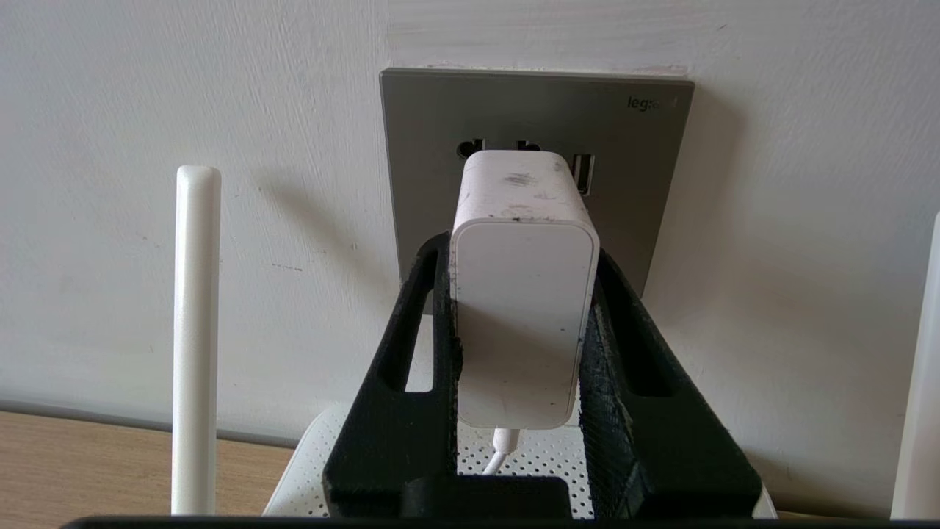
Prompt: Figure out the length of the adapter.
A) 7.1 cm B) 21.3 cm C) 14.7 cm D) 10.2 cm
Response: A

Prompt: How far should the jaws open to grab the adapter?
A) 2.9 cm B) 1.4 cm
Response: A

Prompt: What's the camera depth reading for the upright antenna?
A) 9.8 cm B) 24.4 cm C) 15.5 cm D) 6.3 cm
Response: C

